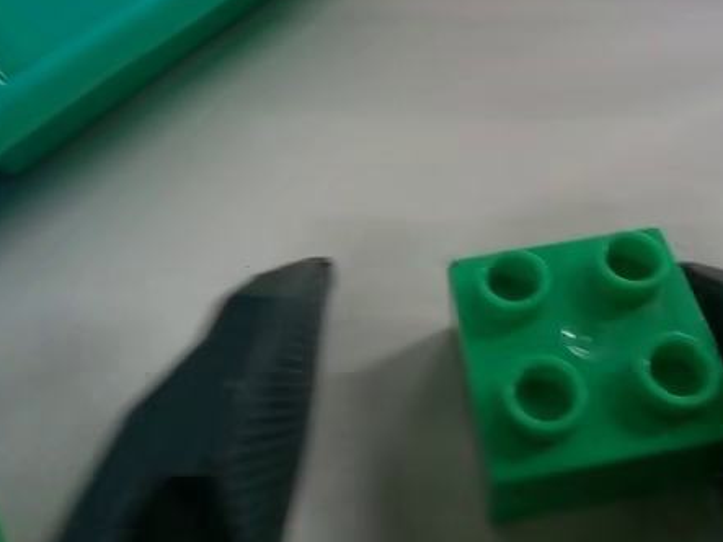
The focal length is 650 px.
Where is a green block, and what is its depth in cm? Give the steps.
Pixel: (598, 369)
Endpoints: (580, 239), (624, 492)
Apparent size = sqrt((624 - 580)**2 + (492 - 239)**2) = 257 px
Physical size ~ 3.3 cm
Depth = focal length * physical size / apparent size = 650 * 3.3 / 257 = 8.3 cm
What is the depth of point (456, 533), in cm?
8.6
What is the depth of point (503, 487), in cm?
7.4
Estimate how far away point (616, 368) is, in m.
0.079
